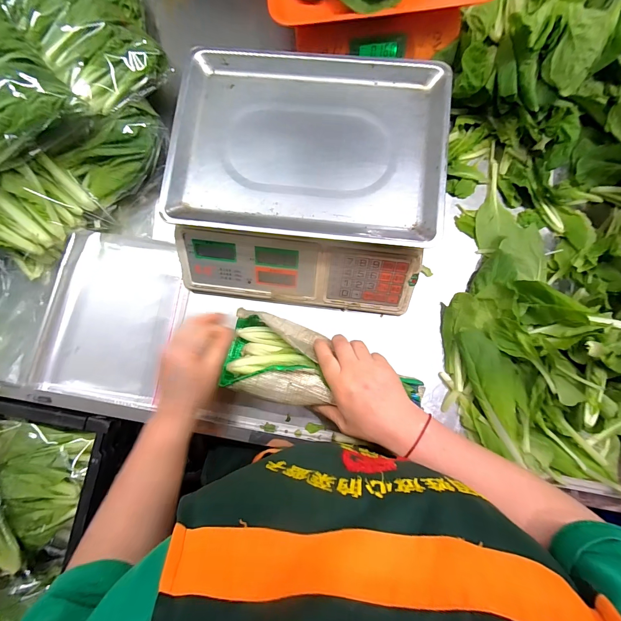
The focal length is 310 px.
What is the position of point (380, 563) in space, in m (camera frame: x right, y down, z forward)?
(0.042, 0.153, 0.189)

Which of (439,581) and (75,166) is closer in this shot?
(439,581)

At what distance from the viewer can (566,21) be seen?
40.1cm

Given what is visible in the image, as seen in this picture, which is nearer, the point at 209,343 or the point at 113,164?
the point at 209,343

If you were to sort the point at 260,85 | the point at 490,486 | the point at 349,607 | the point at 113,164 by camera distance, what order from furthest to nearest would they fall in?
the point at 113,164 → the point at 260,85 → the point at 490,486 → the point at 349,607

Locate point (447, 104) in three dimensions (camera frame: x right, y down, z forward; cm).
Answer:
(16.8, -25.1, 38.1)

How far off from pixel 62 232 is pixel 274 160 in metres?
0.32

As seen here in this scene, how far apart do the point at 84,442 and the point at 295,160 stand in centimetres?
50.6

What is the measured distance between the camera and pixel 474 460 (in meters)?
0.31

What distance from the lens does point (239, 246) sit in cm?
41.4

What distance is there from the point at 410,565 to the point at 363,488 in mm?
62

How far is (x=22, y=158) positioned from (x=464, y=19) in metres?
0.66

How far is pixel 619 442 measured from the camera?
42.3 centimetres

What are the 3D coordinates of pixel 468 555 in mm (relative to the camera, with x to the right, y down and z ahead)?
(94, 146, 186)

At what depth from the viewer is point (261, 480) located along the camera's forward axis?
25.8 centimetres

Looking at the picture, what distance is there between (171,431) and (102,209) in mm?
352

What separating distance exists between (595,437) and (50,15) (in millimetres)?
920

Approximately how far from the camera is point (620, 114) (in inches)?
17.71

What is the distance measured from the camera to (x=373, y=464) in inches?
10.83

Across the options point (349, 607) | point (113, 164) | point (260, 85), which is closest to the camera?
point (349, 607)

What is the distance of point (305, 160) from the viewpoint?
39.4 cm

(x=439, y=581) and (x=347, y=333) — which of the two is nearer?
(x=439, y=581)

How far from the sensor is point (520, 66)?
0.42 meters
